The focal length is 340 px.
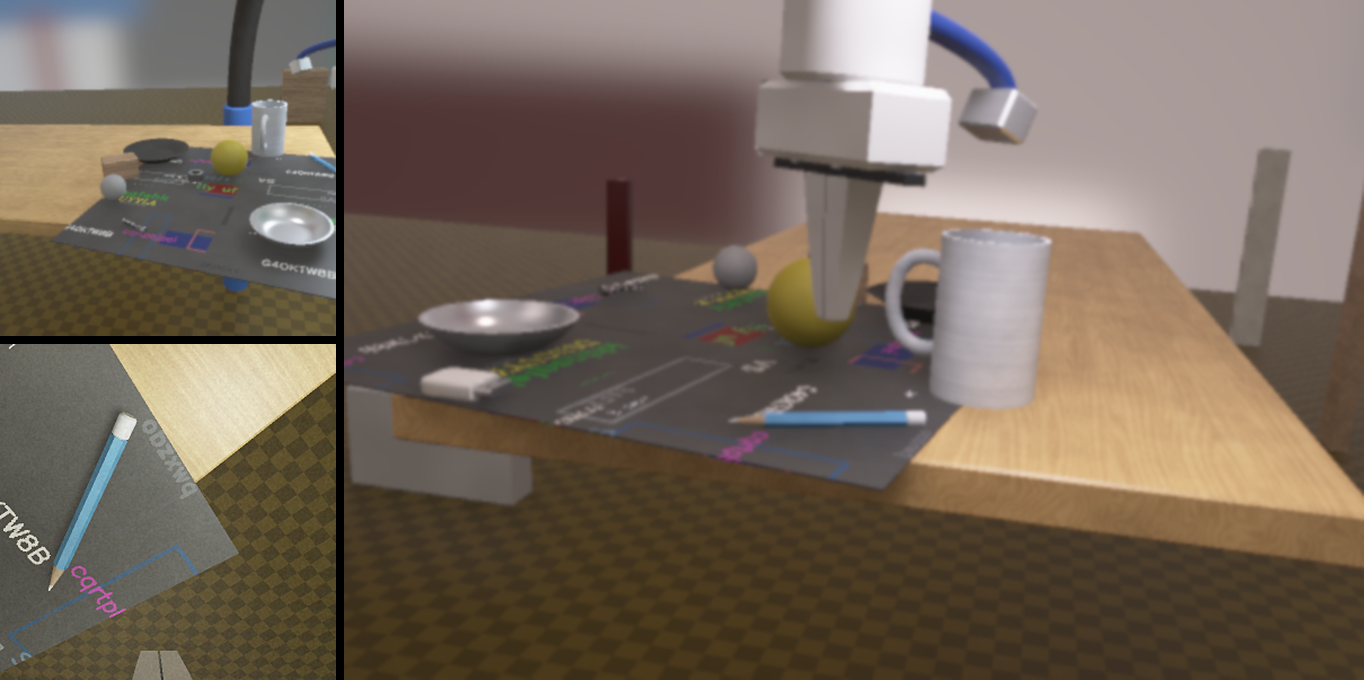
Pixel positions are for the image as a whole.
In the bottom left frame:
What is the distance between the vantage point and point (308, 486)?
0.92m

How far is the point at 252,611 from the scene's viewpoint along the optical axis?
3.611ft

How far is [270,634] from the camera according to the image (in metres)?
1.15

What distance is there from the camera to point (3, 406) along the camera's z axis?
0.15 m

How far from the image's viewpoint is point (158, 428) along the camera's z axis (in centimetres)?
16.3
